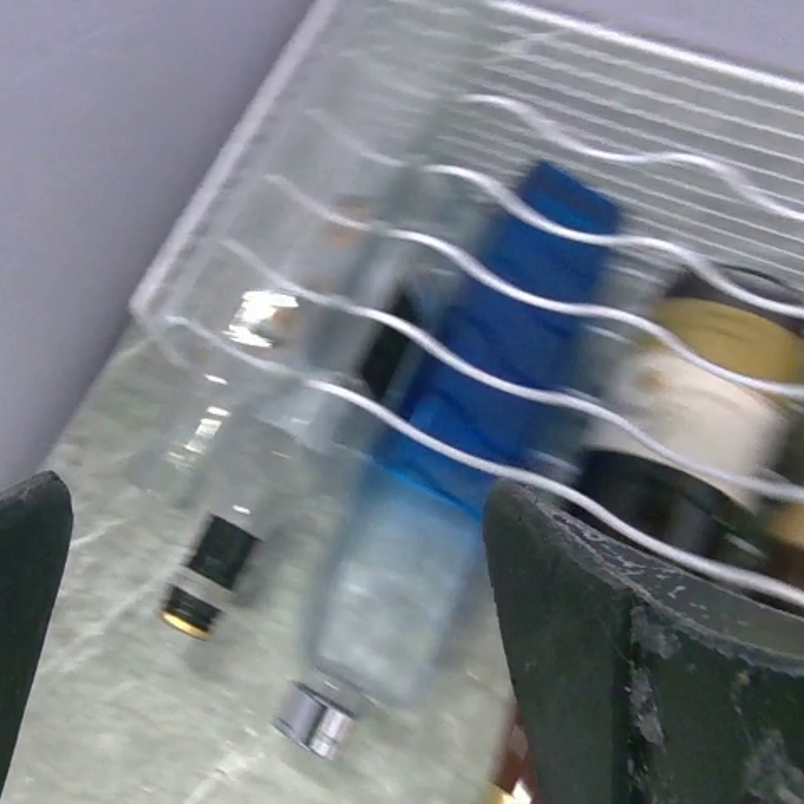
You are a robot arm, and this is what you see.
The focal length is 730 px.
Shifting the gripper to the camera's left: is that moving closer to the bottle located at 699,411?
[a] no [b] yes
a

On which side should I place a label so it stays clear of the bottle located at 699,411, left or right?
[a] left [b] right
a

